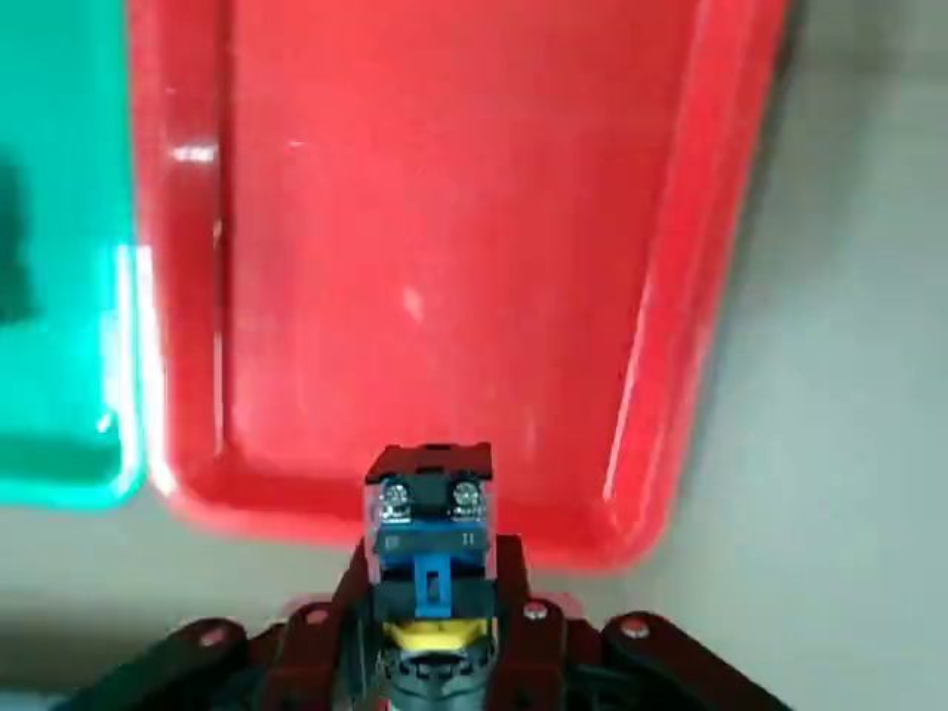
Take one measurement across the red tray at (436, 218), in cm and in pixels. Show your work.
Actual span: about 26.3 cm
Edge pixels: (141, 285), (720, 285)
Apparent span = 720 - 141 = 579 px
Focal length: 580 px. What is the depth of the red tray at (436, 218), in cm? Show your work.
Depth = focal length * actual span / apparent span = 580 * 26.3 / 579 = 26.3 cm
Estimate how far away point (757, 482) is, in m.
0.314
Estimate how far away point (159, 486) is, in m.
0.287
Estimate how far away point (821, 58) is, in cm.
25.7
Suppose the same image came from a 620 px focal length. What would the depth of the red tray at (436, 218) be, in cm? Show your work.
Depth = focal length * actual span / apparent span = 620 * 26.3 / 579 = 28.2 cm
